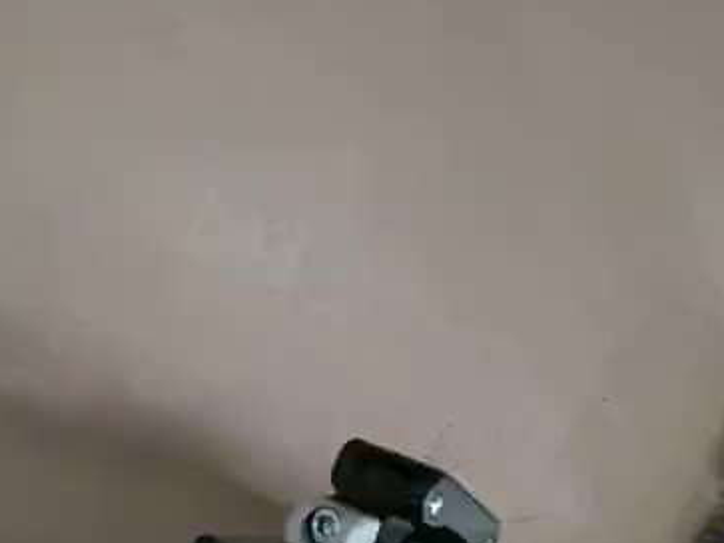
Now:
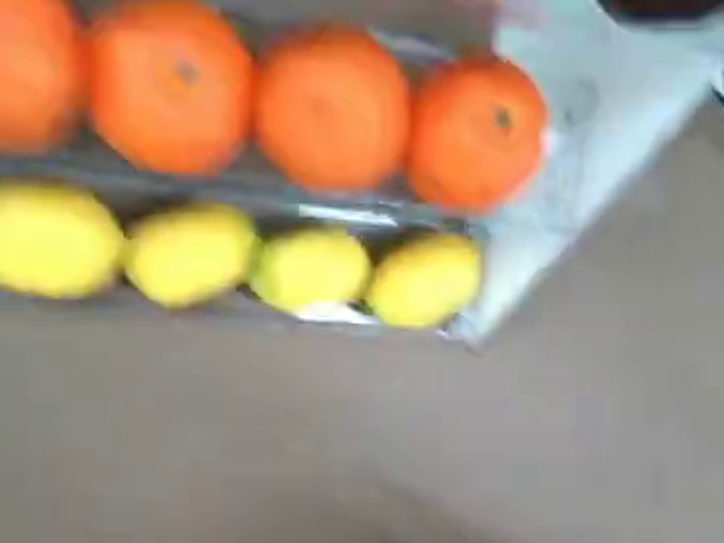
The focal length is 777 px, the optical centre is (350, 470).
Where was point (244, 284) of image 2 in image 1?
out of view
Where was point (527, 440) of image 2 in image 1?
[282, 105]
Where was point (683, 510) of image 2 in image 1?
[512, 256]
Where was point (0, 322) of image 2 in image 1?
out of view
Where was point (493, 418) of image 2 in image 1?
[224, 55]
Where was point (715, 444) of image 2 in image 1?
[551, 160]
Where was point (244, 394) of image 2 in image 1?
out of view
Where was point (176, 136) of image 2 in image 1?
out of view
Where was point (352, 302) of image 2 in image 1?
out of view
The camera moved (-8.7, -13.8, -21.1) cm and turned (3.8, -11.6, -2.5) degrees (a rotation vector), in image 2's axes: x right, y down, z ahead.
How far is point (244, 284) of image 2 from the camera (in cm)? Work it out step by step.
Match in image 1: out of view, so can't triangulate
Depth ≈ 50.6 cm
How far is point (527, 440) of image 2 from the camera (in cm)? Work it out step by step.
Match in image 1: (282, 105)
Lens distortion: small
With the camera's turn undone = (282, 105) rotated by (-3.8, 11.6, 2.5) degrees = (454, 165)
Disparity in y = 165 - 440 = -275 px
Pixels from centre = 165 - 470 = -305 px
Depth = (focal length × move down - pixels from centre × move ahead) / disparity = (777 × (-13.8) - (-305) × (-21.1)) / (-275) = (-10722.6 - 6435.5) / (-275) = -17158.1 / (-275) = 62.4 cm
